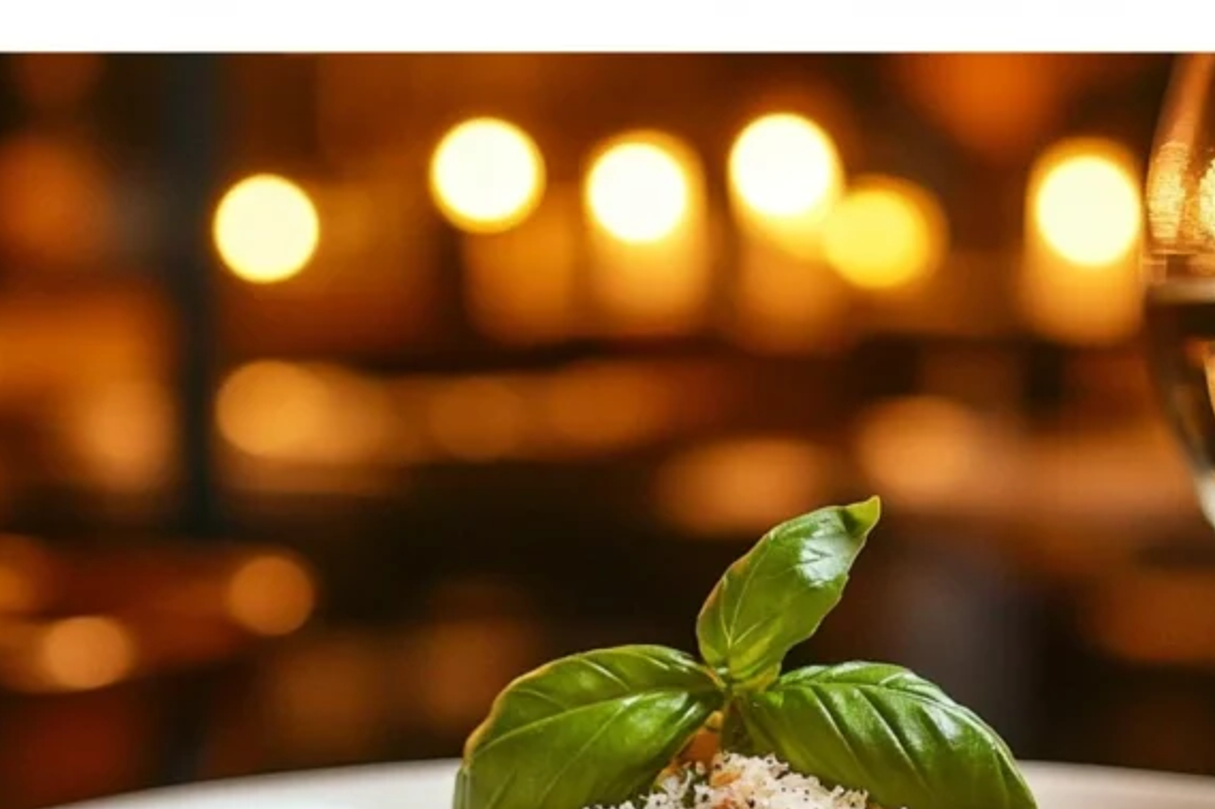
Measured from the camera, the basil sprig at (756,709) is 0.56 meters away.
